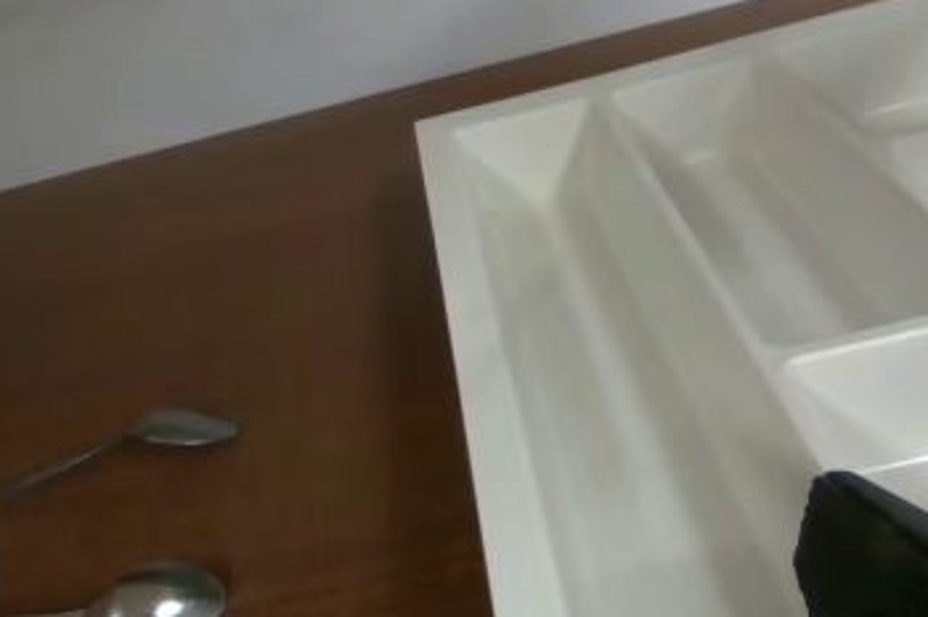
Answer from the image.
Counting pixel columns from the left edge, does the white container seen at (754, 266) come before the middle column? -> no
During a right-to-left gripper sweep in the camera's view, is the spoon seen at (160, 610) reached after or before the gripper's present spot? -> after
